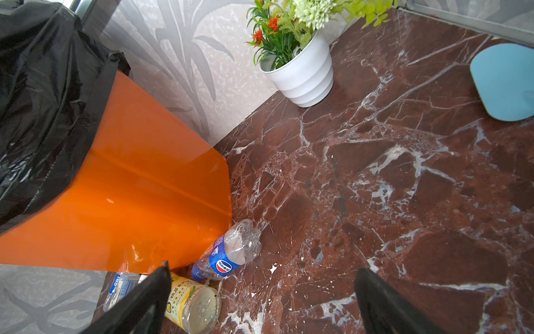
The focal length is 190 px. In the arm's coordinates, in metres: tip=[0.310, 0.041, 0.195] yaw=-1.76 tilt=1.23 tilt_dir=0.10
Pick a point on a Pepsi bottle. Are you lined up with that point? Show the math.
Pepsi bottle: pixel (228, 254)
Going straight down, the gripper lands at: (361, 301)
Offset right in the picture ≈ -0.170 m
Offset up in the picture ≈ 0.066 m
Picture right, in the arm's axes = (cos(yaw), sin(yaw)) = (cos(-1.76), sin(-1.76)) = (-0.188, -0.982)
Picture up, in the arm's axes = (-sin(yaw), cos(yaw)) = (0.982, -0.188)
Move = offset right * picture right + offset up * picture up = -0.170 * (-0.188, -0.982) + 0.066 * (0.982, -0.188) = (0.097, 0.155) m
New position = tip + move = (0.310, 0.041) + (0.097, 0.155) = (0.407, 0.196) m
Distance to move = sqrt(0.097^2 + 0.155^2) = 0.183 m
Lined up (within 0.02 m)? 0.183 >= 0.02, so no
